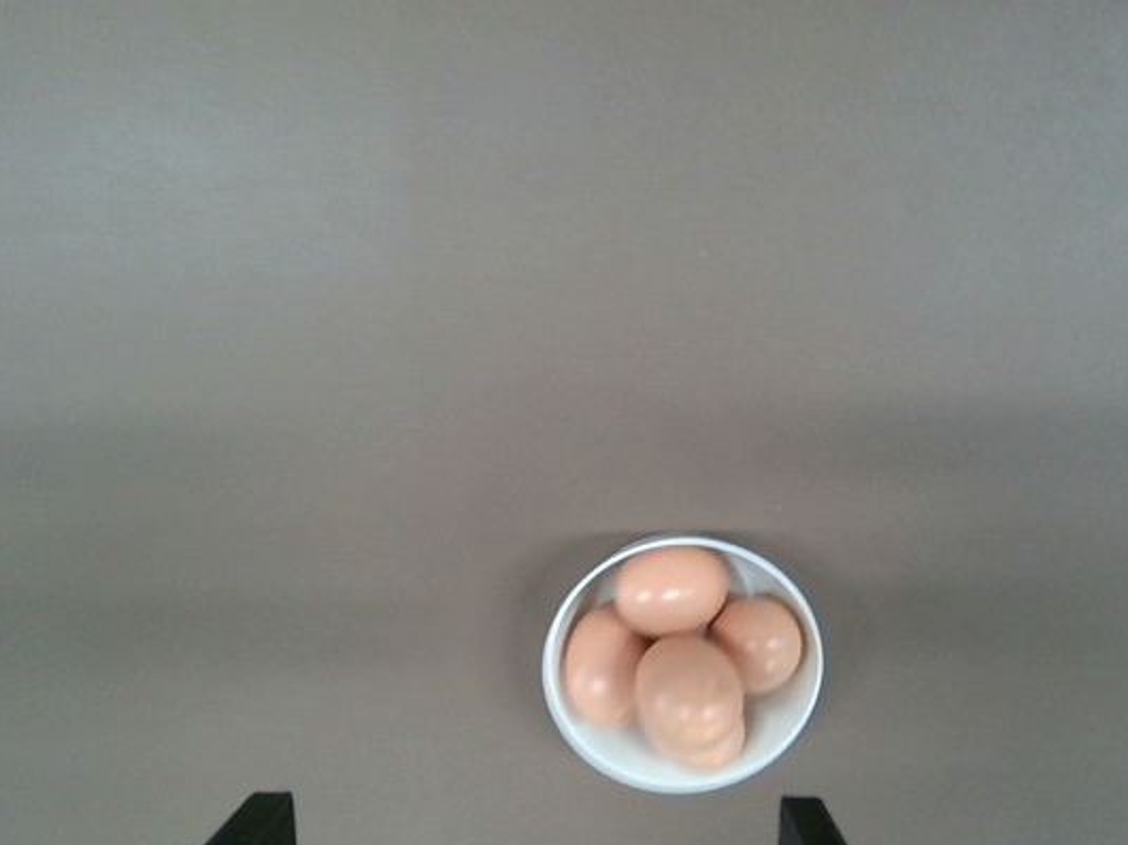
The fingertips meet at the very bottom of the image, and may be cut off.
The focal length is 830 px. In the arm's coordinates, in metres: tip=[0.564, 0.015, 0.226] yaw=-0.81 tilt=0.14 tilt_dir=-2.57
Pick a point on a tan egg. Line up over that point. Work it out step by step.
Tan egg: at (605, 650)
Spot straight below the gripper: (582, 520)
Offset right in the image ≈ 0.010 m
Offset up in the image ≈ -0.046 m
Image right, in the arm's axes = (cos(yaw), sin(yaw)) = (cos(-0.81), sin(-0.81)) = (0.689, -0.724)
Image up, in the arm's axes = (-sin(yaw), cos(yaw)) = (0.724, 0.689)
Move = offset right × image right + offset up × image up = 0.010 × (0.689, -0.724) + (-0.046) × (0.724, 0.689) = (-0.026, -0.039) m
New position = tip + move = (0.564, 0.015) + (-0.026, -0.039) = (0.538, -0.024) m
Distance to move = √((-0.026)² + (-0.039)²) = 0.047 m
Lined up before the move (within 0.02 m)? 0.047 ≥ 0.02, so no
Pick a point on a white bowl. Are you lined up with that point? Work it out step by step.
White bowl: at (620, 754)
Spot straight below the gripper: (582, 520)
Offset right in the image ≈ 0.016 m
Offset up in the image ≈ -0.099 m
Image right, in the arm's axes = (cos(yaw), sin(yaw)) = (cos(-0.81), sin(-0.81)) = (0.689, -0.724)
Image up, in the arm's axes = (-sin(yaw), cos(yaw)) = (0.724, 0.689)
Move = offset right × image right + offset up × image up = 0.016 × (0.689, -0.724) + (-0.099) × (0.724, 0.689) = (-0.061, -0.080) m
New position = tip + move = (0.564, 0.015) + (-0.061, -0.080) = (0.503, -0.065) m
Distance to move = √((-0.061)² + (-0.080)²) = 0.101 m
Lined up (within 0.02 m)? 0.101 ≥ 0.02, so no
